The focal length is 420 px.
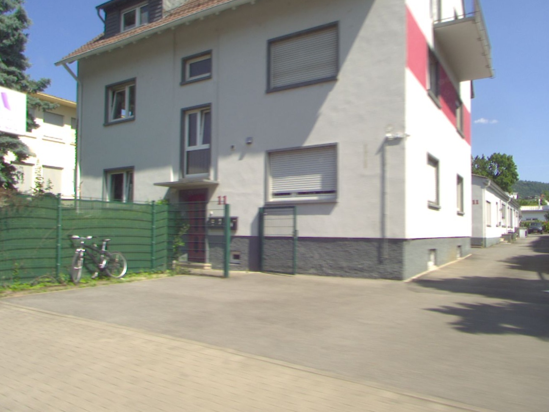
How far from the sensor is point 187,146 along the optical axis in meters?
13.7

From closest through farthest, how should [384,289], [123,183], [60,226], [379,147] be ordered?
[384,289]
[60,226]
[379,147]
[123,183]

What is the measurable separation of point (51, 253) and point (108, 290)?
1.74 meters

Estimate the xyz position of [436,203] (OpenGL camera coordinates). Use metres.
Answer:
(4.96, 0.07, -12.61)

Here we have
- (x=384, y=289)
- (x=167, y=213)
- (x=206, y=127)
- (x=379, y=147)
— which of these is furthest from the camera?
(x=206, y=127)

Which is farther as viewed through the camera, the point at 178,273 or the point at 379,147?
the point at 178,273

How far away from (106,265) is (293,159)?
17.5 feet

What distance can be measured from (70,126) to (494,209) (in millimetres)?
27373

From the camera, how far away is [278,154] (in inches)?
456

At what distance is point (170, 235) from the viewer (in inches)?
453

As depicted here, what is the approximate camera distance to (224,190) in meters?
12.4

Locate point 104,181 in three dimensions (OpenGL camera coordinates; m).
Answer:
(-6.27, 0.87, -15.62)

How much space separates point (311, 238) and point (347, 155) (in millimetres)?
2236

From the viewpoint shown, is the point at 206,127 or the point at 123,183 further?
the point at 123,183

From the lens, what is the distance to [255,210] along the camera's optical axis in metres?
11.8

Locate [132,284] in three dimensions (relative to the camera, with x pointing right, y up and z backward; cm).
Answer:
(-309, -165, -917)

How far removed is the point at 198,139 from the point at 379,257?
22.6ft

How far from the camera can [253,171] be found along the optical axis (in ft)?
39.0

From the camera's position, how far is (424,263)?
1077cm

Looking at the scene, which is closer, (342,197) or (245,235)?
(342,197)

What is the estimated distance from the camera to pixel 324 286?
29.3ft

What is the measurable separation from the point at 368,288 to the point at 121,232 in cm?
608

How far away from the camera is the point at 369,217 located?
9.94m
